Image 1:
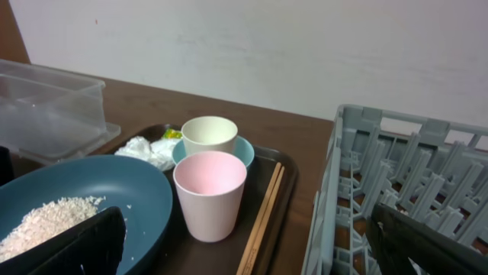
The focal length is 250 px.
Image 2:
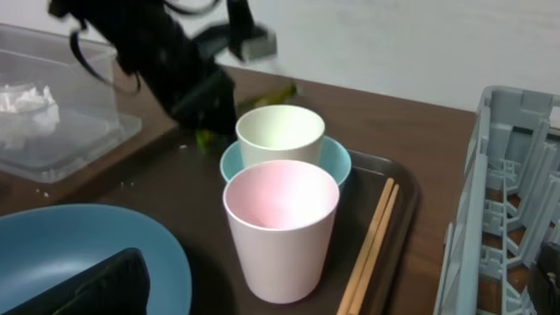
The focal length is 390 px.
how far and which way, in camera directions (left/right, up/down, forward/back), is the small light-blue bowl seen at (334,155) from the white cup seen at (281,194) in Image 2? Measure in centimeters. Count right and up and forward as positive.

[4.0, 2.5, 8.7]

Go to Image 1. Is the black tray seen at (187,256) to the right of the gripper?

No

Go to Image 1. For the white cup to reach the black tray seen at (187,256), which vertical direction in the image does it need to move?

down

